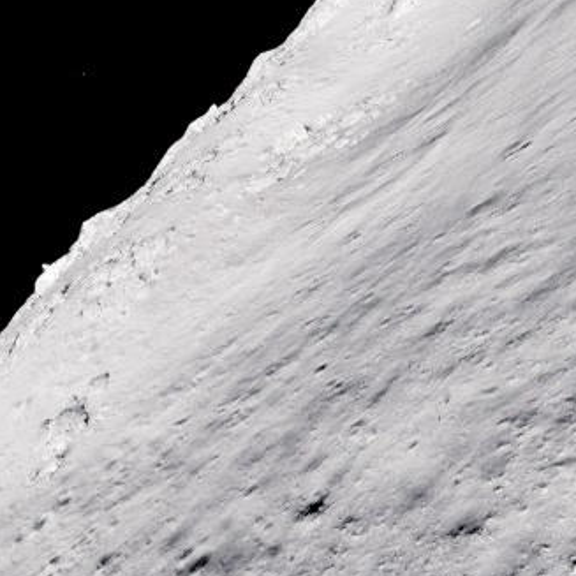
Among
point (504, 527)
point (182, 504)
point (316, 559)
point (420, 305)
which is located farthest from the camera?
point (182, 504)

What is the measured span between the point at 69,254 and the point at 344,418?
156ft

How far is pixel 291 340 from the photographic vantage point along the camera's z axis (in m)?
17.6

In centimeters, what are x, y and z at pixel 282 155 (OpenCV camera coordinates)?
(-40, -863, 3533)

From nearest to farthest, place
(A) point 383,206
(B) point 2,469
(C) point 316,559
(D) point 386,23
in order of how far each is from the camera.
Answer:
1. (C) point 316,559
2. (A) point 383,206
3. (B) point 2,469
4. (D) point 386,23

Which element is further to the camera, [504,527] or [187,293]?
[187,293]

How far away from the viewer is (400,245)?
666 inches

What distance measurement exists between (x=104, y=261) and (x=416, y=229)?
27.8m

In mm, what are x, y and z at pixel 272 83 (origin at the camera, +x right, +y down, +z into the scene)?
(-1489, -18631, 48661)

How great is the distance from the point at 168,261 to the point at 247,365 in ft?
52.8

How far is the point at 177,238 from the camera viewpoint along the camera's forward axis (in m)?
34.9

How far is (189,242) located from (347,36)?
28.1 m

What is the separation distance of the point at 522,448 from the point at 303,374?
736cm

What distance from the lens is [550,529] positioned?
7.27 meters

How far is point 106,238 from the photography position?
1824 inches

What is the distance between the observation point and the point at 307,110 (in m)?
40.8

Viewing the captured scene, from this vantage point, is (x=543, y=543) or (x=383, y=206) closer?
(x=543, y=543)

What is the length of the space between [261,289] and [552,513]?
1733 centimetres

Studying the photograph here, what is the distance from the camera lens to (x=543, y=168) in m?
14.2

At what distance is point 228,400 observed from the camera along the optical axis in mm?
17756

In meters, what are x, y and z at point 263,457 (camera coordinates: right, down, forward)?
(-0.62, 3.66, 13.55)

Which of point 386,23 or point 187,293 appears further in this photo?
point 386,23

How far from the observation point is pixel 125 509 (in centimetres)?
1720
